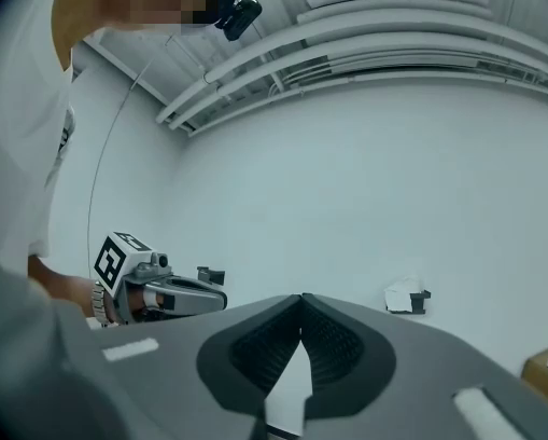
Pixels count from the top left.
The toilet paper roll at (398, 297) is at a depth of 0.485 m.
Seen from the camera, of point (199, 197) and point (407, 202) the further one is point (199, 197).
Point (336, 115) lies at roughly 1.000 m from the camera.
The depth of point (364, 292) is 0.657 m.
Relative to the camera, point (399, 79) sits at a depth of 0.811 m.
